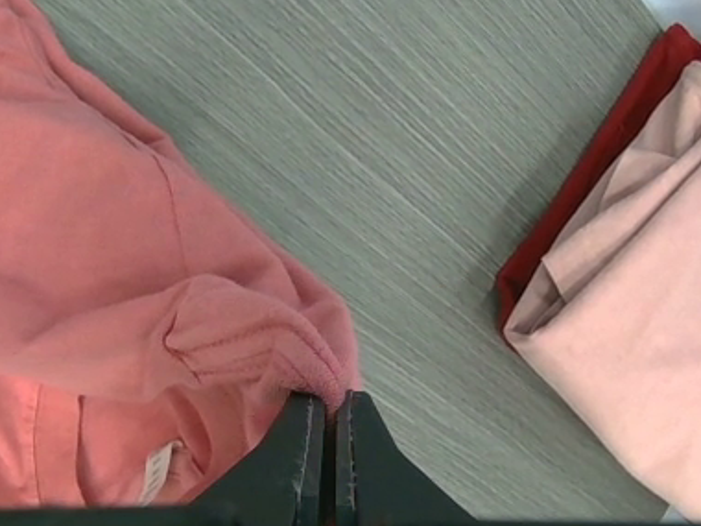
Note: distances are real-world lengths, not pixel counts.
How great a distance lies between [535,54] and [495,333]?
16.1 centimetres

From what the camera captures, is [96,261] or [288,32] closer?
[96,261]

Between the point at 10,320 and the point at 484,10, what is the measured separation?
29.6cm

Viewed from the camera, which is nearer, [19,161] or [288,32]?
[19,161]

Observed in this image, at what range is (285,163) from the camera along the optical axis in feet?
1.18

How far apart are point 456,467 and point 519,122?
203 millimetres

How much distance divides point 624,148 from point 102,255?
31.9 cm

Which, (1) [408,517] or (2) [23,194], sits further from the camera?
(2) [23,194]

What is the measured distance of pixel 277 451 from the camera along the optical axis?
0.10 m

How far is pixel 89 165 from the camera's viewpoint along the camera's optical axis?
0.802 ft

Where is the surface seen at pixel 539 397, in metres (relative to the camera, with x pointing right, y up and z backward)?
(0.116, -0.083, -0.439)

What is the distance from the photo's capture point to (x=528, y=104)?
422 millimetres

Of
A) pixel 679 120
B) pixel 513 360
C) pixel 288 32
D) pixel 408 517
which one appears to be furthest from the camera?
pixel 513 360

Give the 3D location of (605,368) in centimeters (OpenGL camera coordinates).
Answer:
(13.1, -5.4, -36.6)

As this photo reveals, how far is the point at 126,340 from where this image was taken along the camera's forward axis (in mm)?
208

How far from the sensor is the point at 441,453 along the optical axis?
410 millimetres

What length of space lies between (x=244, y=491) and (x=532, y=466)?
388 mm

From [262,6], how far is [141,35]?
6.0cm

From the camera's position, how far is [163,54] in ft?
1.09

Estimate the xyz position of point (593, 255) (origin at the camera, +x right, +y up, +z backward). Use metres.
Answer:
(0.124, 0.003, -0.370)

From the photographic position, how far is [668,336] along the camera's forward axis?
37.6 centimetres

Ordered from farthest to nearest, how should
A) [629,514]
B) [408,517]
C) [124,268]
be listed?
[629,514] → [124,268] → [408,517]

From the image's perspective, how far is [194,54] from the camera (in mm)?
338
